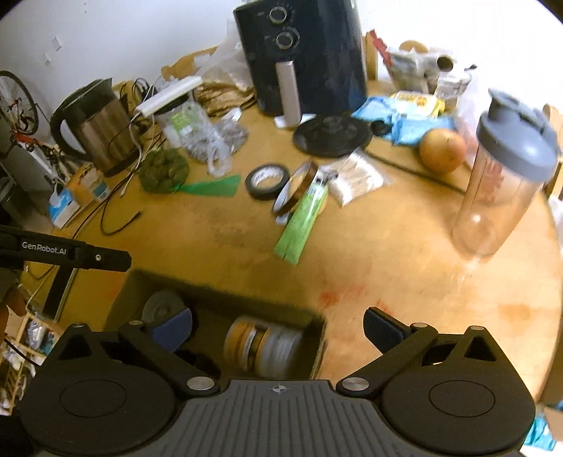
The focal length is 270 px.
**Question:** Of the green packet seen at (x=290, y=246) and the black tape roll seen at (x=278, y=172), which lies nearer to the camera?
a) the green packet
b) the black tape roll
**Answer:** a

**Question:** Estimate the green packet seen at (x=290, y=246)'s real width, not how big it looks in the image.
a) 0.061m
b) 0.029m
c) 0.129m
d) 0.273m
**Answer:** b

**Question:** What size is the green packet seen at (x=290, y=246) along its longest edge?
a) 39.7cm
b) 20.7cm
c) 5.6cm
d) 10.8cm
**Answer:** d

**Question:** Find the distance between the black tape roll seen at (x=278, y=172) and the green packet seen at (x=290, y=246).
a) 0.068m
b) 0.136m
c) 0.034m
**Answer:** b

